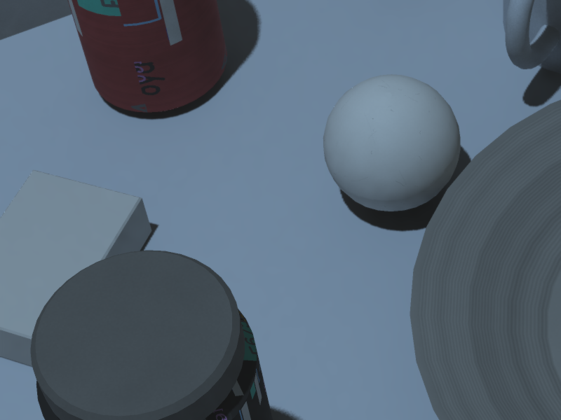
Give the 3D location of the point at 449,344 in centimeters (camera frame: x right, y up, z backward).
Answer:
(6.3, -5.0, -50.7)

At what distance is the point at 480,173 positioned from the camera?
21.87 inches

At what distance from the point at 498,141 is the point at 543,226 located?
4.1 cm

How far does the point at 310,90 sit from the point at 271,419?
0.714ft

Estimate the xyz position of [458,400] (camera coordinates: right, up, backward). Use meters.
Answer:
(0.064, -0.069, -0.490)

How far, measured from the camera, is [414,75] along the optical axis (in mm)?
626

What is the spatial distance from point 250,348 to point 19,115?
0.262 meters

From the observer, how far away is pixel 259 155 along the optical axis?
1.986 ft

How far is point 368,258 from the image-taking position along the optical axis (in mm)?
561

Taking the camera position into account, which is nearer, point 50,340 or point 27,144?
point 50,340

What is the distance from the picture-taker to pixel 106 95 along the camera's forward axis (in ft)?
2.056

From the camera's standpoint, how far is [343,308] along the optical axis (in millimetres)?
546

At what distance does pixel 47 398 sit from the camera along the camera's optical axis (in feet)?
1.315

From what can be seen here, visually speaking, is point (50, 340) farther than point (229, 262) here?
No

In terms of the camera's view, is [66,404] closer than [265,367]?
Yes

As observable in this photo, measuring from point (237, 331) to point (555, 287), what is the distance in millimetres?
179

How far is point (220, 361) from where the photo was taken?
0.396m

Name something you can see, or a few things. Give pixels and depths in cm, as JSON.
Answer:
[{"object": "ball", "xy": [391, 143], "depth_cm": 53.4}]
